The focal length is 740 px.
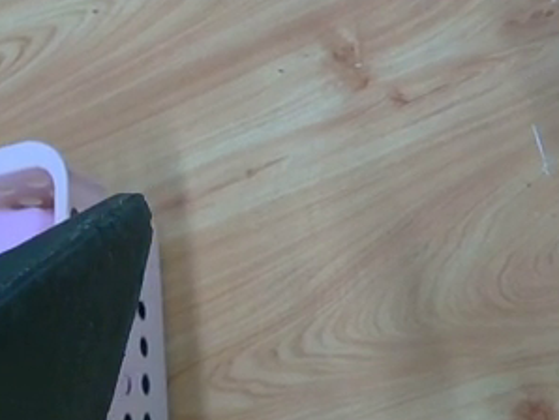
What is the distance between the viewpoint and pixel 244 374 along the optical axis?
12.70 inches

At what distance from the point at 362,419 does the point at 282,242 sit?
0.266ft

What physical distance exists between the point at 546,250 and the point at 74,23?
0.894ft

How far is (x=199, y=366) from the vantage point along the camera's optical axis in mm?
331

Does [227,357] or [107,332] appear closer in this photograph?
[107,332]

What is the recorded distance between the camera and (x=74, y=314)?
4.73 inches

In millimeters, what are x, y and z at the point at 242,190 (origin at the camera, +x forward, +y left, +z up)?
(342, 16, 10)

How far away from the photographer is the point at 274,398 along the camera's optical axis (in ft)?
1.035

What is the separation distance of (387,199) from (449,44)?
0.250 feet

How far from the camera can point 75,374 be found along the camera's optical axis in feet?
0.403

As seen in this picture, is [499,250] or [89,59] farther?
[89,59]

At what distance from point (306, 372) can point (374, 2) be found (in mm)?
170

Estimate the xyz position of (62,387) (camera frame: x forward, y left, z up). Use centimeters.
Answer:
(11.8, 3.2, -2.6)

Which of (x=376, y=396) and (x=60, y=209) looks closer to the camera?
(x=60, y=209)

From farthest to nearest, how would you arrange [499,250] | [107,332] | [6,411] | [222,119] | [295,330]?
[222,119] → [295,330] → [499,250] → [107,332] → [6,411]

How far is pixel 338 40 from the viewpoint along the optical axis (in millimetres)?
340

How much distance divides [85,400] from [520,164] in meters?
0.220

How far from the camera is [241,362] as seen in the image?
1.064 feet

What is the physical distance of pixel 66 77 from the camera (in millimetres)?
394

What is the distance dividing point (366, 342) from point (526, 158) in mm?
101

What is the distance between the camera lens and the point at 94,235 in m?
0.128

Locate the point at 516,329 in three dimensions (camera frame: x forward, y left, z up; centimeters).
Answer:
(28.5, -9.3, -4.7)

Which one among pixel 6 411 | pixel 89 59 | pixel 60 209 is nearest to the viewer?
pixel 6 411
